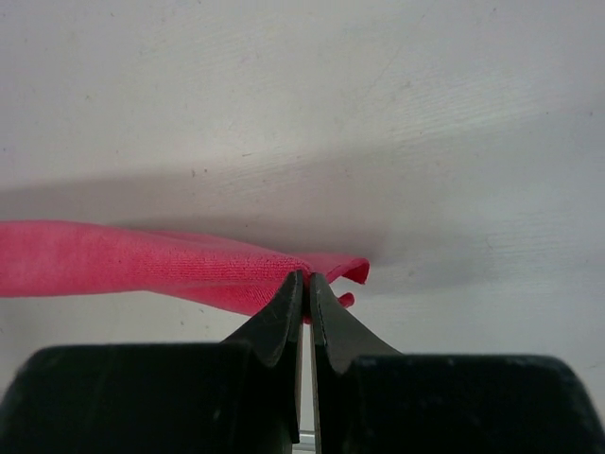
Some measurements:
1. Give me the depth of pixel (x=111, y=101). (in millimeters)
Looks like 392 millimeters.
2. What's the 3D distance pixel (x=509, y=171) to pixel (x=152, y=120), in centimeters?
Roughly 33.2 centimeters in a straight line.
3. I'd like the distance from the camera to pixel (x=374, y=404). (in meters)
About 0.031 meters.
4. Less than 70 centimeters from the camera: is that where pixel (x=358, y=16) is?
yes
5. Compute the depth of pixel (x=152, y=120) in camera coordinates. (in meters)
About 0.376 meters.
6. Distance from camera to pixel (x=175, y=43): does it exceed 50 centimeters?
no
